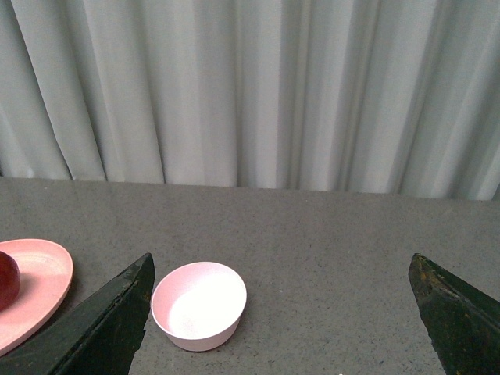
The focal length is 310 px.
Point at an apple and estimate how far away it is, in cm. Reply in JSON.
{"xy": [6, 282], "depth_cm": 41.6}
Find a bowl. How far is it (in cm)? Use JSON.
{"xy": [199, 305], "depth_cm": 44.1}
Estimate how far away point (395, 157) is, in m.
0.687
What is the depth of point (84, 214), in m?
0.640
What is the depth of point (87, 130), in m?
0.696
